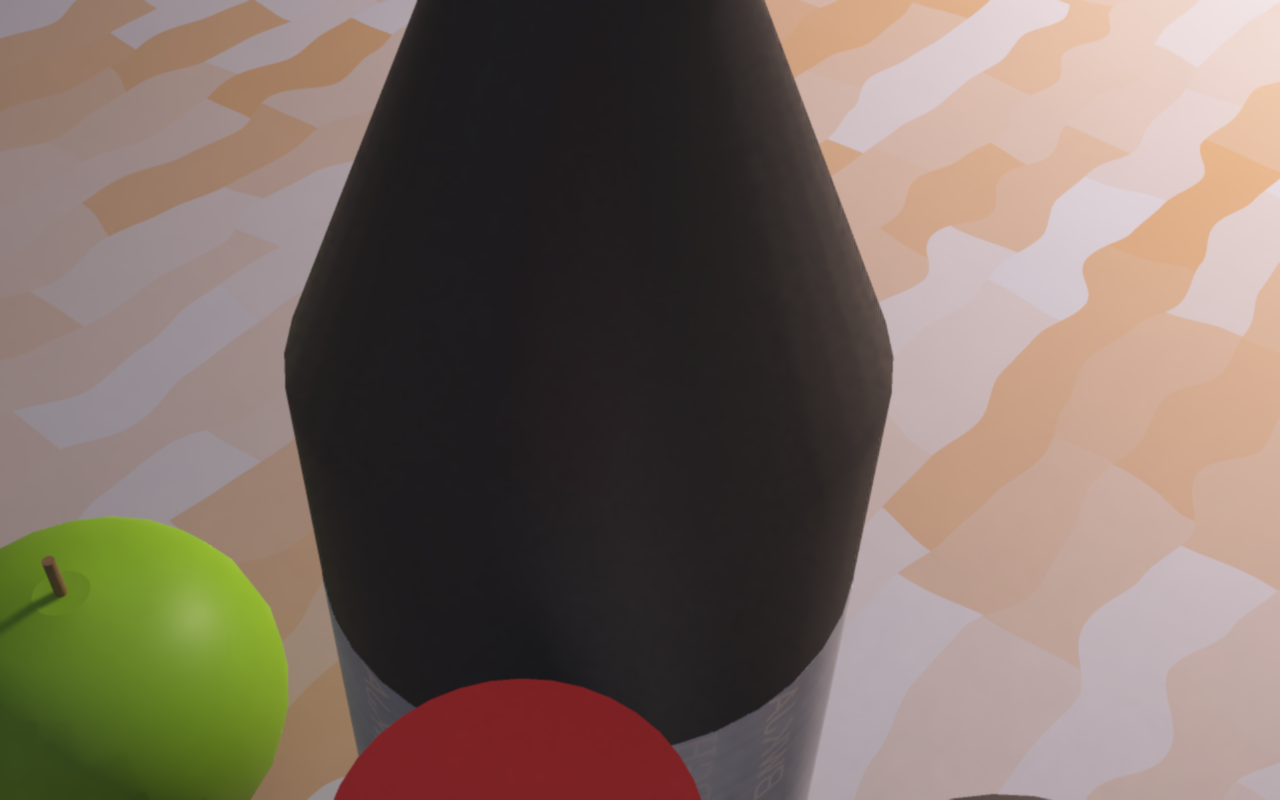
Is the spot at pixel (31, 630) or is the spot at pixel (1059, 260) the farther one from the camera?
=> spot at pixel (1059, 260)
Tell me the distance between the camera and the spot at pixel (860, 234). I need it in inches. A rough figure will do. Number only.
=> 20
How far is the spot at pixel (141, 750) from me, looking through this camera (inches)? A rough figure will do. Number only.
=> 11
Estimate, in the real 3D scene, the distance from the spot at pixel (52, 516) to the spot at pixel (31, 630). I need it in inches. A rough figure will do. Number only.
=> 5
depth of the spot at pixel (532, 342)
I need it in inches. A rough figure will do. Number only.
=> 6
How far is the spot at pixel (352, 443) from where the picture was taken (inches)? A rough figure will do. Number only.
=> 6
